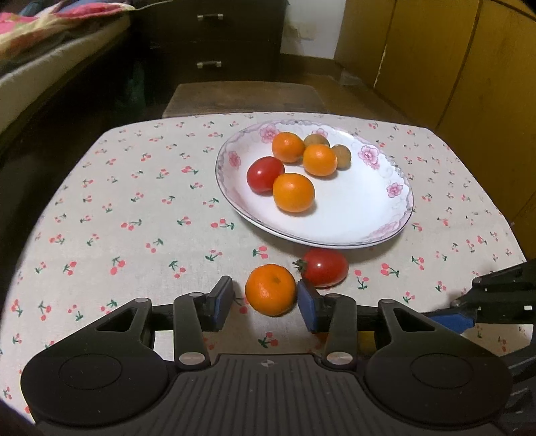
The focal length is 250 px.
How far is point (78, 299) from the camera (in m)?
0.144
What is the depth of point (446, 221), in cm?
23.9
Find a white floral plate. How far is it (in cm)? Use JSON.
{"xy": [369, 215], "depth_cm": 22.3}
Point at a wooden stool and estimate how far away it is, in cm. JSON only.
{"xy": [241, 97], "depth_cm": 39.2}
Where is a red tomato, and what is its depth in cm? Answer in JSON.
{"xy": [323, 267], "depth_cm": 16.3}
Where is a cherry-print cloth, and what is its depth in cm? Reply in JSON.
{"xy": [134, 218], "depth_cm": 20.3}
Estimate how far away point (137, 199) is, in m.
0.218
